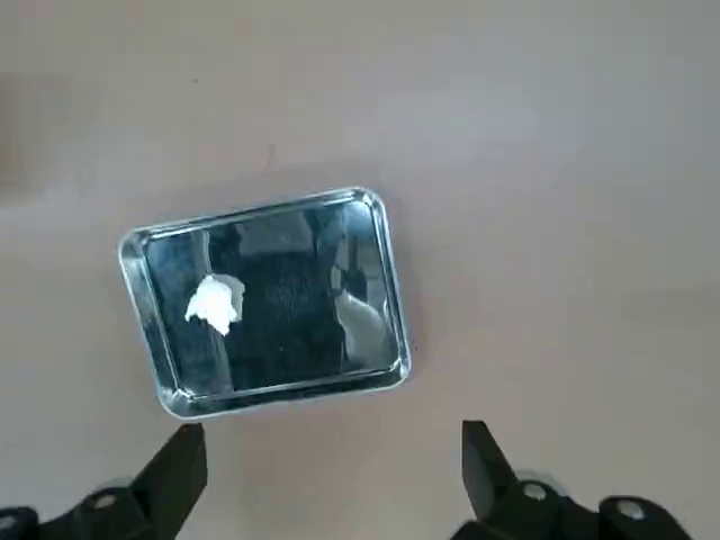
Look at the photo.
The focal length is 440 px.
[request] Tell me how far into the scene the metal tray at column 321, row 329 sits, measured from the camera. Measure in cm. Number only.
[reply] 44.4
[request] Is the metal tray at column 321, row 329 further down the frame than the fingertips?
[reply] no
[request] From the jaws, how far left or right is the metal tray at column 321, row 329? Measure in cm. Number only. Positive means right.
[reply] -3.3
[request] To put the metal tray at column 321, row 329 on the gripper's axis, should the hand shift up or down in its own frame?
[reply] down
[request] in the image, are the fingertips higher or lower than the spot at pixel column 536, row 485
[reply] higher
